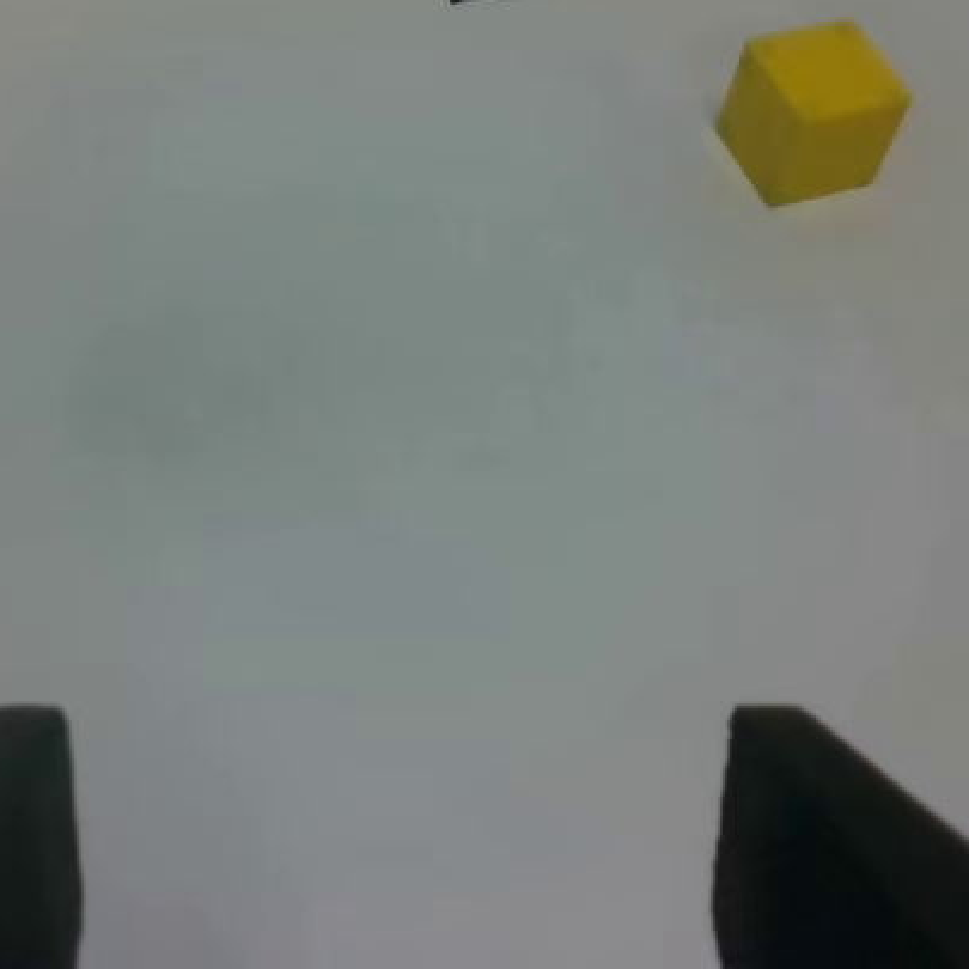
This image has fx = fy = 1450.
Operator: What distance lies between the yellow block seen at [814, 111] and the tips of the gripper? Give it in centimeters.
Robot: Around 37.3 cm to the yellow block seen at [814, 111].
